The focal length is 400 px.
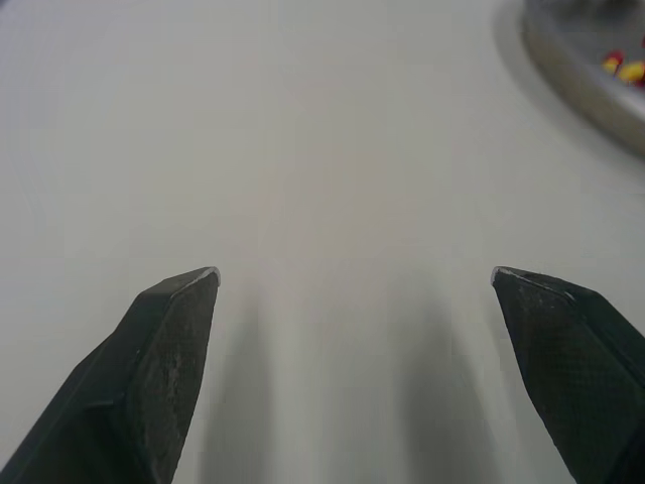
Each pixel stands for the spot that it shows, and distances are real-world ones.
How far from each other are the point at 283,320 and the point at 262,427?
0.031 meters

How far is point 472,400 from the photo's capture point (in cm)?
11.0

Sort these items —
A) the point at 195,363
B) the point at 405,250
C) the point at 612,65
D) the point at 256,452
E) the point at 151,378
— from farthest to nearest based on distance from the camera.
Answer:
the point at 612,65
the point at 405,250
the point at 256,452
the point at 195,363
the point at 151,378

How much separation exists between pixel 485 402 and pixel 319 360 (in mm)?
48

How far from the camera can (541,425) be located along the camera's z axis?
0.106 m

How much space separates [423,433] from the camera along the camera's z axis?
10.7cm

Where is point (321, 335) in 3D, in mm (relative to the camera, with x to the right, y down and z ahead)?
(-1, 29, 123)

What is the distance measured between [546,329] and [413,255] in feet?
0.194

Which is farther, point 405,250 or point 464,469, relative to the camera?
point 405,250

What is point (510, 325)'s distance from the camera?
0.305 feet

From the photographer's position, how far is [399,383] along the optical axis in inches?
4.48

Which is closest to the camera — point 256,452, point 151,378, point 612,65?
point 151,378

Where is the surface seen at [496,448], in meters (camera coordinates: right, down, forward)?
(0.045, 0.054, 0.103)

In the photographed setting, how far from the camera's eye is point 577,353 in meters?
0.069

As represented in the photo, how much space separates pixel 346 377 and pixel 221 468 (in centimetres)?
4.1

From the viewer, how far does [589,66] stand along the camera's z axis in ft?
0.550

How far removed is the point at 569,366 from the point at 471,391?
0.147ft

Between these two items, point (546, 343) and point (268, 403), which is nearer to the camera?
point (546, 343)

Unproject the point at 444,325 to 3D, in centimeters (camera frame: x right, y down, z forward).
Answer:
(3.7, 2.6, 12.2)

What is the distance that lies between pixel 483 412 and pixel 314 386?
1.84 inches

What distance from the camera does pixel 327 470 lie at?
0.103 meters

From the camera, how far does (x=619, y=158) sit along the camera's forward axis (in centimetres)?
16.0

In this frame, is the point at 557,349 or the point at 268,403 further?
the point at 268,403
